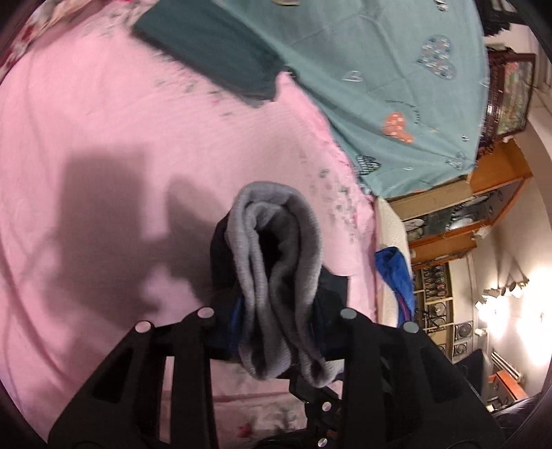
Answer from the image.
(1) quick q: point <283, 271> farther from cam than point <152, 207>?
A) No
B) Yes
Solution: A)
(2) Depth check: is point <268, 131> in front of point <452, 270> from the camera's point of view?
A) Yes
B) No
Solution: A)
(3) What's the distance to point <342, 228> from the camera position?
A) 0.601 m
B) 0.326 m
Solution: A)
